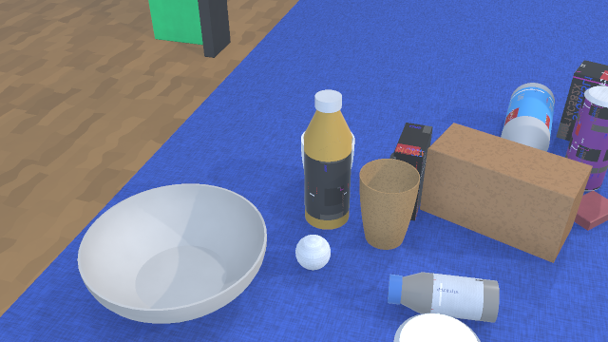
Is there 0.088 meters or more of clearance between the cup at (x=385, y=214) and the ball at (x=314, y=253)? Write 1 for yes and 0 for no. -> 0
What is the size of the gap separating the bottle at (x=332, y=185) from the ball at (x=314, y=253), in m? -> 0.043
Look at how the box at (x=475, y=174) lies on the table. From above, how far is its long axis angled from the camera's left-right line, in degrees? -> 36
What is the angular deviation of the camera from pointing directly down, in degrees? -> 54
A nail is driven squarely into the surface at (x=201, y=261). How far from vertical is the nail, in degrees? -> 0
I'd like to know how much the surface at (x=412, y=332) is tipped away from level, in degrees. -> 0
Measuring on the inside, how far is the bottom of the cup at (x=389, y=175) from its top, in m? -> 0.086
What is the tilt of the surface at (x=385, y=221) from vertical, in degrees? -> 7
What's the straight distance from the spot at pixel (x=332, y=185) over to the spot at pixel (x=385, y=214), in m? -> 0.074
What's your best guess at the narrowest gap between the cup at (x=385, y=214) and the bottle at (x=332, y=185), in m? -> 0.018
